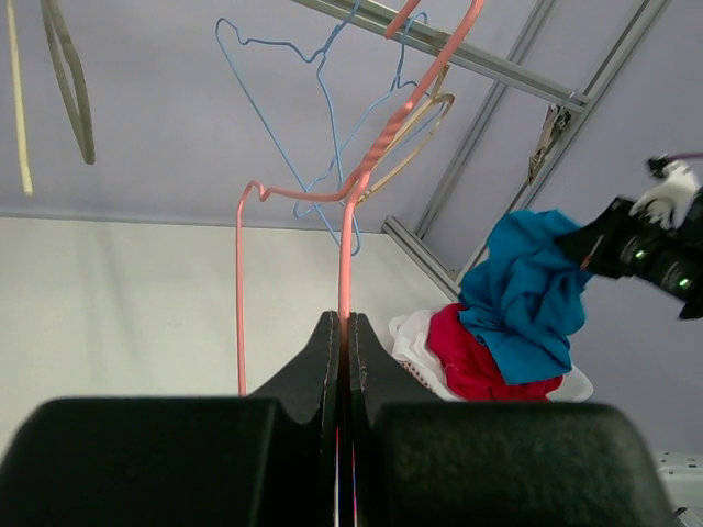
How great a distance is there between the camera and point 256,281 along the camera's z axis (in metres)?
0.828

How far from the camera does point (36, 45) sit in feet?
2.021

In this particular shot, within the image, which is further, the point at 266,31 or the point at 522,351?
the point at 266,31

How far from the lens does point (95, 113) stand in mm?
706

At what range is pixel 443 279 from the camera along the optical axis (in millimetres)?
1070

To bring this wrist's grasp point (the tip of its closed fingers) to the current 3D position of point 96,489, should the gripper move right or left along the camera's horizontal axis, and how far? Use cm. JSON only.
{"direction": "left", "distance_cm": 1.6}

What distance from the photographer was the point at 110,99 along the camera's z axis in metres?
0.704

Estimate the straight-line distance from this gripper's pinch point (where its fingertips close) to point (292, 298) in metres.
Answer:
0.692

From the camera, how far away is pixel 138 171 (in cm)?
80.5

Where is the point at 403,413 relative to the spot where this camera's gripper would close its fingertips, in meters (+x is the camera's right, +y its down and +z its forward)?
(0.006, -0.008, -0.116)

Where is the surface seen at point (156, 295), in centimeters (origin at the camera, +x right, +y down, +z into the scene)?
(-32.4, 4.7, 70.3)

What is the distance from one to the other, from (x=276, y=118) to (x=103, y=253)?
0.412 meters

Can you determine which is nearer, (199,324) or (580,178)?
(199,324)

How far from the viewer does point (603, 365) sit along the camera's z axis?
2.808 ft

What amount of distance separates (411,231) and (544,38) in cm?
59.3

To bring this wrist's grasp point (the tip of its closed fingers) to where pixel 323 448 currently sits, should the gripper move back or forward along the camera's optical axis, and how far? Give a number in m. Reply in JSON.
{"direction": "back", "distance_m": 0.102}

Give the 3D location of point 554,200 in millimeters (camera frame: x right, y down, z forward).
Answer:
(432, -144, 915)

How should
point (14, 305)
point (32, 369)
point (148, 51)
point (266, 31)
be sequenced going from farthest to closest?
point (266, 31) → point (148, 51) → point (14, 305) → point (32, 369)

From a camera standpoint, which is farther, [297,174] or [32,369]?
[297,174]

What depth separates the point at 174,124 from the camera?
77.8cm

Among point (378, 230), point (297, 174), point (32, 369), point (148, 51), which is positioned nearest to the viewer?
point (32, 369)

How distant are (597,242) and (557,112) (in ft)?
1.252

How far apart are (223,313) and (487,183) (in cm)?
74.4

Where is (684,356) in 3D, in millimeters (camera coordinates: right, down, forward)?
(585, 157, 746)

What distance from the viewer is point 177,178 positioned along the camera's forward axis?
85.0cm

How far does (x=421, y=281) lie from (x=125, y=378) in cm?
69.5

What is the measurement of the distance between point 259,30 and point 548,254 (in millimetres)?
607
